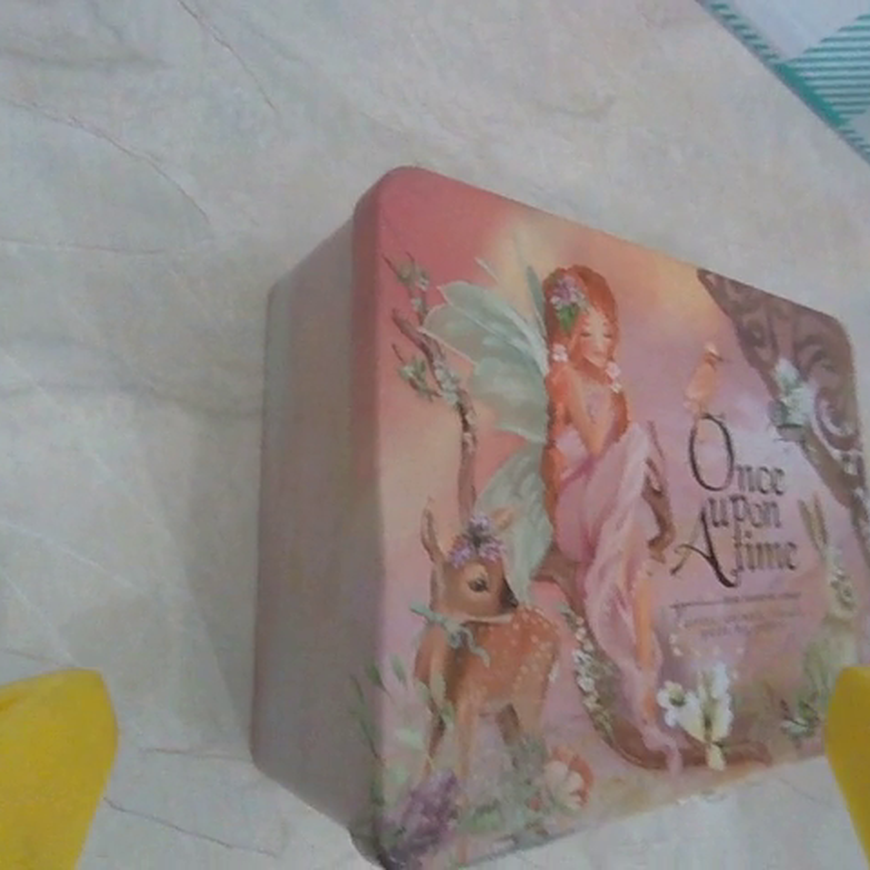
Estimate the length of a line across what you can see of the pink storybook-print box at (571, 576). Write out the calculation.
True size ~ 17.6 cm
Edge pixels: (563, 834), (583, 228)
Size in pixels = sqrt((583 - 563)**2 + (834 - 228)**2) = 606 px
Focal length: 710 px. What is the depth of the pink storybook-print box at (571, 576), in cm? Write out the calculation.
Depth = focal length * true size / size in pixels = 710 * 17.6 / 606 = 20.6 cm
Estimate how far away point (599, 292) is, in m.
0.225
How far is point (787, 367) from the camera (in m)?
0.286
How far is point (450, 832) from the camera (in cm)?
16.6
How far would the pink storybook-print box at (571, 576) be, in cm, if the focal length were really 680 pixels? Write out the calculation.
Depth = focal length * true size / size in pixels = 680 * 17.6 / 606 = 19.7 cm
